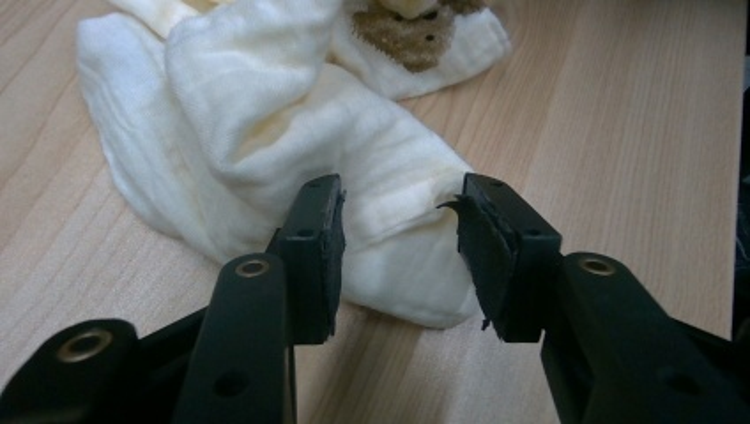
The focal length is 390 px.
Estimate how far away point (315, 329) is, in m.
0.073
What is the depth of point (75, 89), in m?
0.124
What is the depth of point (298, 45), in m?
0.082
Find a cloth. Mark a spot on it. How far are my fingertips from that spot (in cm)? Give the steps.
Where the fingertips would meet: at (409, 218), depth: about 11.2 cm
Cloth: at (232, 119), depth: about 8.0 cm
Ahead = object depth - fingertip depth = 8.0 - 11.2 = -3.2 cm
Right of the fingertips: about -4.0 cm
Down from the fingertips: about -2.1 cm
Total distance = sqrt(ahead^2 + right^2 + down^2) = sqrt((-3.2)^2 + (-4.0)^2 + (-2.1)^2) = 5.5 cm
